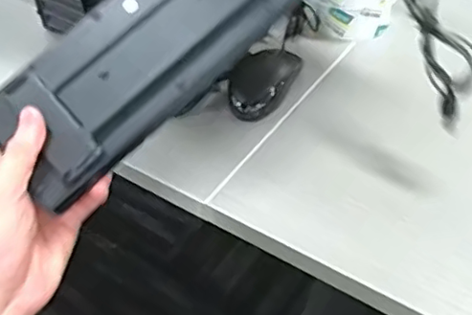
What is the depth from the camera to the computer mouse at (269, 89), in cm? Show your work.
Opposite edges: (228, 74), (300, 73)
True span across the line of sight: about 7.7 cm
Span in the image = sqrt((300 - 228)^2 + (74 - 73)^2) = 72 px
Focal length: about 610 px
Distance = focal length * true span / span in the image = 610 * 7.7 / 72 = 65.2 cm
